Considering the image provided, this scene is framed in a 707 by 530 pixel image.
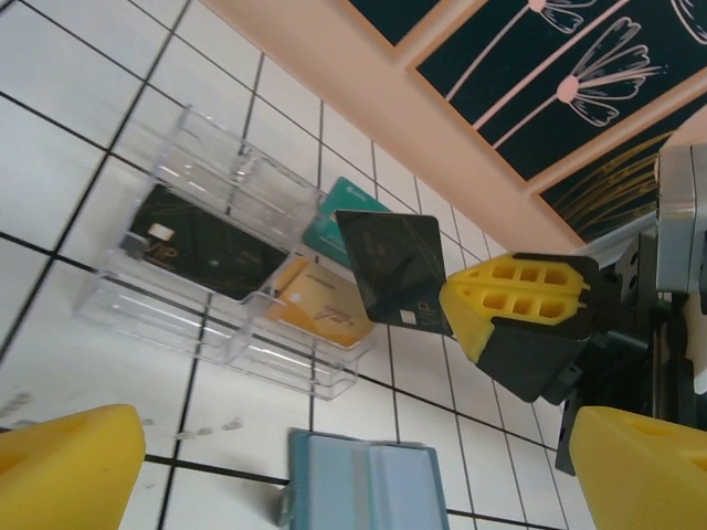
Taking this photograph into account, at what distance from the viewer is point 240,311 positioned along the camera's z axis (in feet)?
1.096

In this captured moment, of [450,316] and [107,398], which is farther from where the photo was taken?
[107,398]

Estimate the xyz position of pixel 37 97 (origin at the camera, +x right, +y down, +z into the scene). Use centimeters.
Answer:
(-21.8, -11.8, 29.9)

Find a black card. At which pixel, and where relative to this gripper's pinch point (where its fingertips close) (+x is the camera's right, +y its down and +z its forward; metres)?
(392, 265), offset (0.020, -0.035, 0.130)

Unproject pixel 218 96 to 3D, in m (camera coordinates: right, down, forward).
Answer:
(-0.137, -0.176, 0.447)

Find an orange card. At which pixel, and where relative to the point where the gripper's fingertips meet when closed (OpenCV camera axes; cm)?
(320, 311), offset (-2.4, -0.1, 23.2)

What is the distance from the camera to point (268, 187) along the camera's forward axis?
433 millimetres

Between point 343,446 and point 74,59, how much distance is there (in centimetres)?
36.5

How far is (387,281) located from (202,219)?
0.115 meters

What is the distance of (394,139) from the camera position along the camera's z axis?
693 millimetres

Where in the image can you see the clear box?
[166,320]

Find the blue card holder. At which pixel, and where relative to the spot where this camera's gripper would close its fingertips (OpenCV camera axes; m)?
[365, 486], offset (0.009, 0.130, 0.232)

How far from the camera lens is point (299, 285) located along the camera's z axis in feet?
1.000

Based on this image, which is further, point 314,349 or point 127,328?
point 314,349

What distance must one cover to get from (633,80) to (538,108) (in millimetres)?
136

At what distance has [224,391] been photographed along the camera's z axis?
0.961 ft

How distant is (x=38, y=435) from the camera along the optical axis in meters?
0.076

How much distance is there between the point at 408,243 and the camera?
0.685ft

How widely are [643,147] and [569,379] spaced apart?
712 mm

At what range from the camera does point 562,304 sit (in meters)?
0.189

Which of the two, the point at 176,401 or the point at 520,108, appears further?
the point at 520,108
